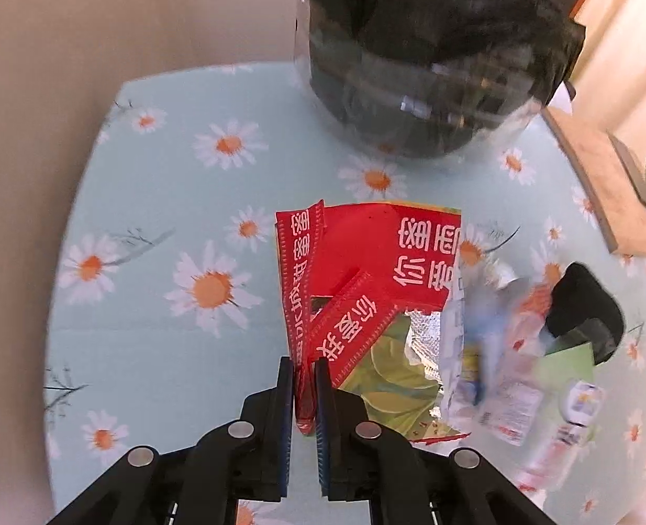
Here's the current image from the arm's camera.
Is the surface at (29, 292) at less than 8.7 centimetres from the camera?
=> nope
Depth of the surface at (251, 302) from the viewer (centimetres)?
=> The depth is 21.1 centimetres.
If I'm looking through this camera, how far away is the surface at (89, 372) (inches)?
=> Roughly 6.8 inches from the viewpoint.
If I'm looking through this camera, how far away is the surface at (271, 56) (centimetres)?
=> Estimated at 114.4 centimetres.
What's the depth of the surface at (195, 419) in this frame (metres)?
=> Looks like 0.174 metres.
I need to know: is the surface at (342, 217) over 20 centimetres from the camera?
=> nope
